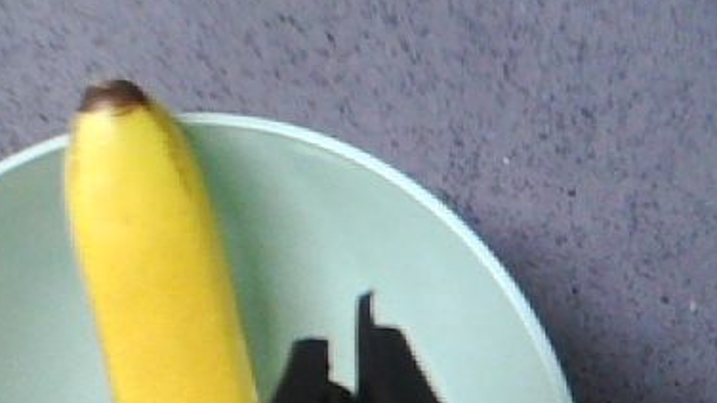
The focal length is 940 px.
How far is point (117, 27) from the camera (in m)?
0.399
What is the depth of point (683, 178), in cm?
35.4
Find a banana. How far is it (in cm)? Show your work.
Position in the image: (142, 224)
Opposite edges: (95, 325), (234, 291)
Apparent span = √((234 − 95)² + (325 − 291)²) = 143 px
Actual span ≈ 3.8 cm
Depth = focal length × actual span ÷ apparent span = 940 × 3.8 ÷ 143 = 25.0 cm
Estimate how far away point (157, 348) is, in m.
0.248
